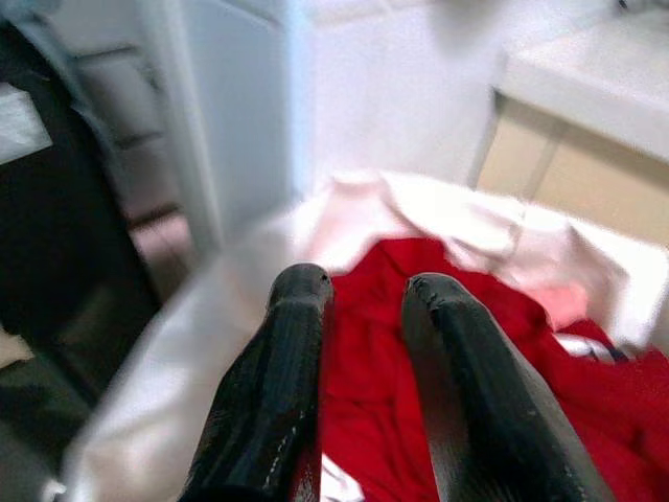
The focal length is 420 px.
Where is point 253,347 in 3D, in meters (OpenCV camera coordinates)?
(-0.013, 0.017, 0.068)

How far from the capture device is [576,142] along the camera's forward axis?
0.345 m

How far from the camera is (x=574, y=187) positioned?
35.8cm

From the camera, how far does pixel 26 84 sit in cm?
30.9

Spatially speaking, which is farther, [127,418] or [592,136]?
[592,136]

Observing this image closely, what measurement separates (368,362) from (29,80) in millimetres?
321

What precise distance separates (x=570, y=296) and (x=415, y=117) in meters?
0.156

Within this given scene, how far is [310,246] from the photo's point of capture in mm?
249

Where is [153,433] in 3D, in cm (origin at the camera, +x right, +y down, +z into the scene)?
(-7.7, 7.9, 17.5)

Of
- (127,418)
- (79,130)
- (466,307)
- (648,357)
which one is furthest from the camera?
(79,130)

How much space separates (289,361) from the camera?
2.50 inches

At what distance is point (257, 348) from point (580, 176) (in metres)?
0.367

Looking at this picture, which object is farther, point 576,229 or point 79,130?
point 79,130

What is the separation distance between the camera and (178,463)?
179 mm

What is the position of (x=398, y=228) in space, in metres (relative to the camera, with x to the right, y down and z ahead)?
(0.042, -0.012, 0.277)

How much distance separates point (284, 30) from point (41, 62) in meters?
0.226

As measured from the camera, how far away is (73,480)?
161 mm

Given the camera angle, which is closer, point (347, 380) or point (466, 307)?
point (466, 307)

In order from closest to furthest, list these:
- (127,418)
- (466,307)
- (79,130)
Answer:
(466,307)
(127,418)
(79,130)

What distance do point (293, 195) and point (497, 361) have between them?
0.209 m

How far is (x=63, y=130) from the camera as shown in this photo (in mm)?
344

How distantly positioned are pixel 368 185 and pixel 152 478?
0.622ft

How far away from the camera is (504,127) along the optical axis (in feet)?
1.273
